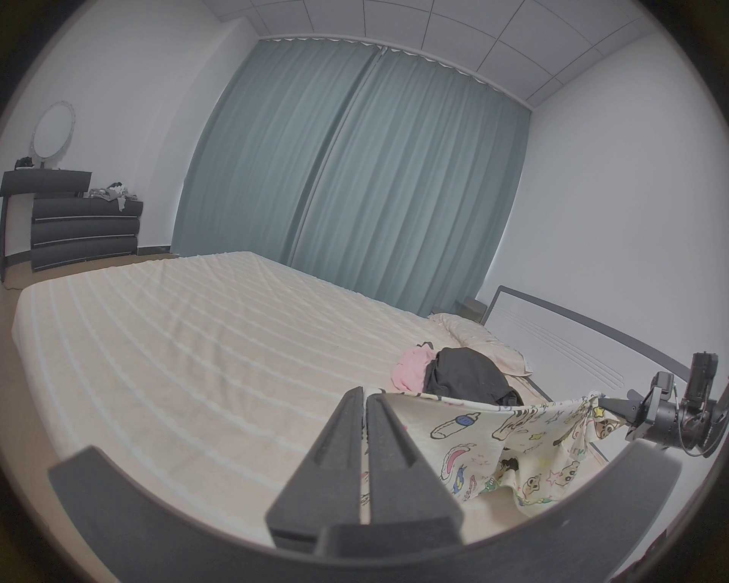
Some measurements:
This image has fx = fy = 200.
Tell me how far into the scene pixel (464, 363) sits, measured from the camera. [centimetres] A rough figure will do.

59 cm.

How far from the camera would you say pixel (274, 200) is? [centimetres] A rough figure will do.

156 cm.

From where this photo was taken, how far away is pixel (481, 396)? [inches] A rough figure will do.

20 in.

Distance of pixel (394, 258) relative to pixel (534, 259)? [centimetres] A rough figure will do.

108 cm.

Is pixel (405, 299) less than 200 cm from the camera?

Yes.

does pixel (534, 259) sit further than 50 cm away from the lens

Yes.

